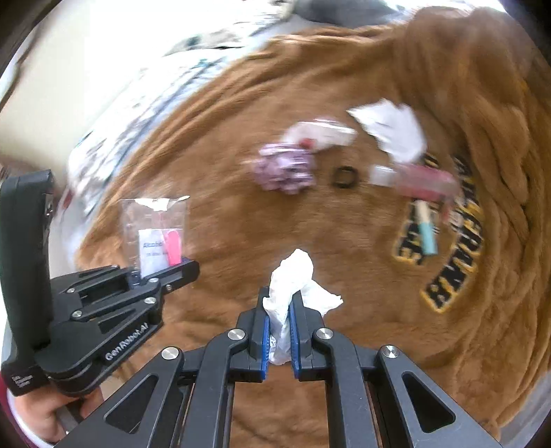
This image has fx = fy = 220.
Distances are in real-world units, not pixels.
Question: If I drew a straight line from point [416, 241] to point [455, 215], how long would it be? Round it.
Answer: 8 cm

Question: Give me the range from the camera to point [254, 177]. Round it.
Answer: 30 cm

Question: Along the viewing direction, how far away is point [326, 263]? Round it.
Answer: 23 cm

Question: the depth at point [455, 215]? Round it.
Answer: 22 cm

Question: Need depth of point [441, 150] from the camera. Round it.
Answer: 25 cm

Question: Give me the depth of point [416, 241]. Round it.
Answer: 23 cm

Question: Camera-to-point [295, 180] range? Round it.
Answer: 26 cm

